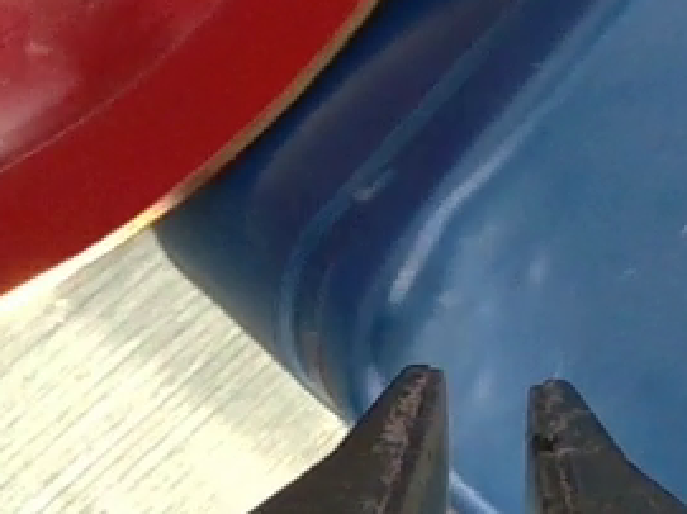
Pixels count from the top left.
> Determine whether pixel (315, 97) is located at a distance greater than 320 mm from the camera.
no
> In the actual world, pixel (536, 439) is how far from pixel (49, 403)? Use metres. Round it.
Best guess: 0.13 m.
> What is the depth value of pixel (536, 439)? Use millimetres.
About 114 mm from the camera.
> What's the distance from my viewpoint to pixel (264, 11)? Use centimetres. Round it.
About 19 cm.
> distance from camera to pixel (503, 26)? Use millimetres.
160 mm or so.
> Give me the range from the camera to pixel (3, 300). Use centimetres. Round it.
Roughly 17 cm from the viewpoint.
